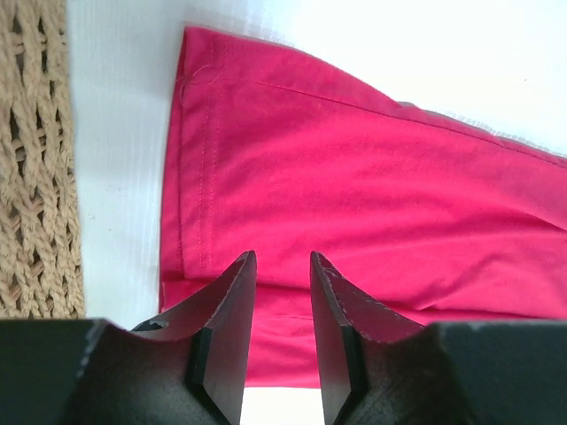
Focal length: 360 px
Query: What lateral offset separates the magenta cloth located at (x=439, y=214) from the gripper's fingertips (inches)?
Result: I need to move sideways to line up with the magenta cloth located at (x=439, y=214), and the move is 4.2in to the right.
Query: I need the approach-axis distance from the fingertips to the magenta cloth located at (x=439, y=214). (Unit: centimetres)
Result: Along the gripper's pointing direction, the magenta cloth located at (x=439, y=214) lies ahead of the fingertips by 7.7cm.
